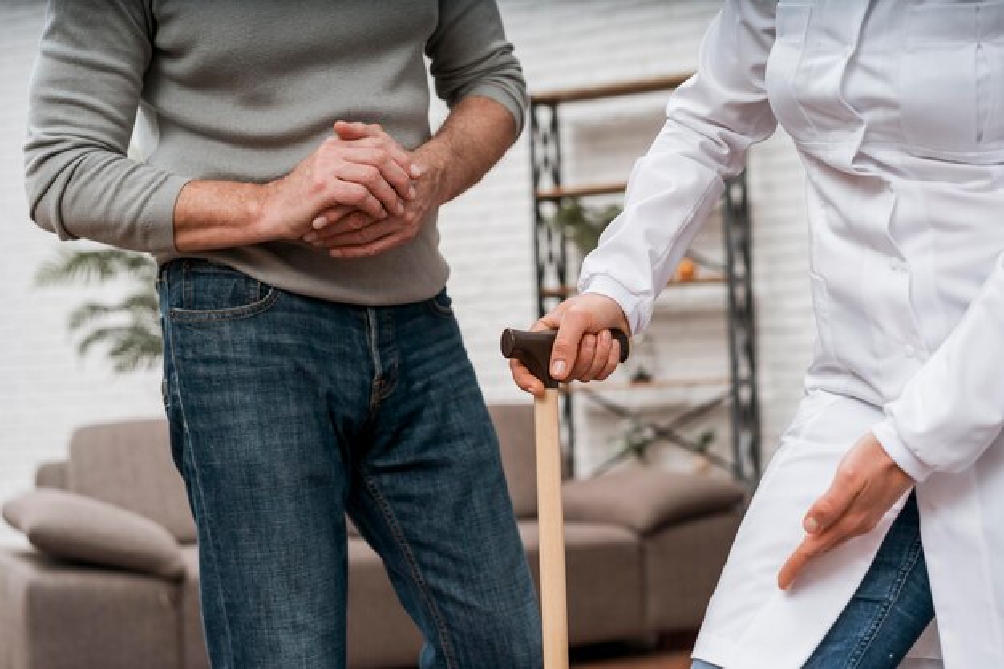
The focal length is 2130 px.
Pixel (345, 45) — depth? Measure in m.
2.88 m
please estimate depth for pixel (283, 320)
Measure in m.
2.82 m
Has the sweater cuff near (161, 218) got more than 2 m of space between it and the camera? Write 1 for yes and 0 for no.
1
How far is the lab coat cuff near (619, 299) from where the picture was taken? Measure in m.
2.67 m
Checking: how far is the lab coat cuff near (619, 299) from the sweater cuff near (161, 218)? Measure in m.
0.61 m
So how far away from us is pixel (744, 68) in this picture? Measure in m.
2.70 m
